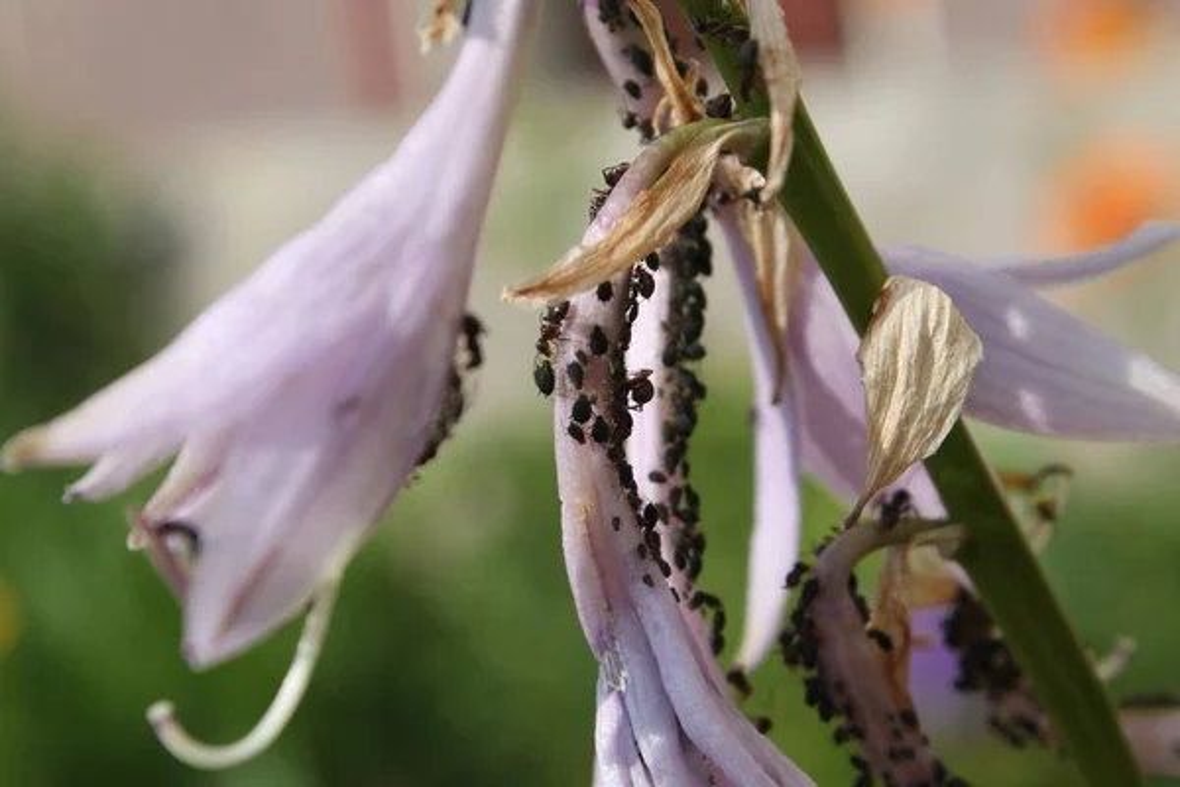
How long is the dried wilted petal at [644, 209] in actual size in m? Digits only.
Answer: 0.018
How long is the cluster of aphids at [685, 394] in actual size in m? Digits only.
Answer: 0.031
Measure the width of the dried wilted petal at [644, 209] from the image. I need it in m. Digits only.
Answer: 0.005
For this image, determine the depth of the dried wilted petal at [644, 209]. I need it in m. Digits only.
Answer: 0.147
